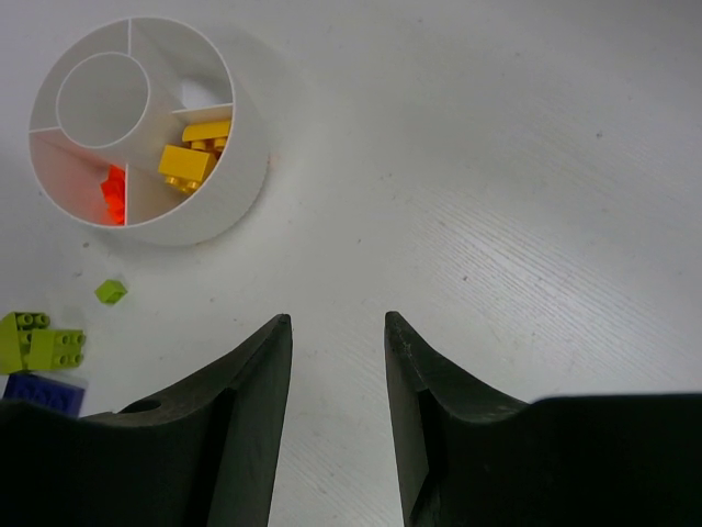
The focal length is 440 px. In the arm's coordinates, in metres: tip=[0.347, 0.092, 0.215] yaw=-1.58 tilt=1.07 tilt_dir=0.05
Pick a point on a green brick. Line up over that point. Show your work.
Green brick: pixel (57, 348)
Where the gripper would land: (374, 337)
Gap right in the image ≈ -0.245 m
Gap up in the image ≈ -0.005 m
Image right, in the arm's axes = (cos(yaw), sin(yaw)) = (cos(-1.58), sin(-1.58)) = (-0.009, -1.000)
Image up, in the arm's axes = (-sin(yaw), cos(yaw)) = (1.000, -0.009)
Move = gap right × image right + gap up × image up = -0.245 × (-0.009, -1.000) + (-0.005) × (1.000, -0.009) = (-0.003, 0.245) m
Goal = tip + move = (0.347, 0.092) + (-0.003, 0.245) = (0.344, 0.337) m
Distance to move = √((-0.003)² + 0.245²) = 0.245 m
Already lined up (within 0.02 m)? 0.245 ≥ 0.02, so no
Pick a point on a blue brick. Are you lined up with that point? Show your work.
Blue brick: pixel (57, 395)
Where the gripper would land: (374, 337)
Gap right in the image ≈ -0.257 m
Gap up in the image ≈ -0.042 m
Image right, in the arm's axes = (cos(yaw), sin(yaw)) = (cos(-1.58), sin(-1.58)) = (-0.009, -1.000)
Image up, in the arm's axes = (-sin(yaw), cos(yaw)) = (1.000, -0.009)
Move = gap right × image right + gap up × image up = -0.257 × (-0.009, -1.000) + (-0.042) × (1.000, -0.009) = (-0.040, 0.257) m
Goal = tip + move = (0.347, 0.092) + (-0.040, 0.257) = (0.307, 0.349) m
Distance to move = √((-0.040)² + 0.257²) = 0.260 m
Lined up (within 0.02 m)? 0.260 ≥ 0.02, so no
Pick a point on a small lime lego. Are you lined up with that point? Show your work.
Small lime lego: pixel (111, 291)
Where the gripper would land: (374, 337)
Gap right in the image ≈ -0.209 m
Gap up in the image ≈ 0.039 m
Image right, in the arm's axes = (cos(yaw), sin(yaw)) = (cos(-1.58), sin(-1.58)) = (-0.009, -1.000)
Image up, in the arm's axes = (-sin(yaw), cos(yaw)) = (1.000, -0.009)
Move = gap right × image right + gap up × image up = -0.209 × (-0.009, -1.000) + 0.039 × (1.000, -0.009) = (0.041, 0.209) m
Goal = tip + move = (0.347, 0.092) + (0.041, 0.209) = (0.388, 0.301) m
Distance to move = √(0.041² + 0.209²) = 0.213 m
Lined up (within 0.02 m)? 0.213 ≥ 0.02, so no
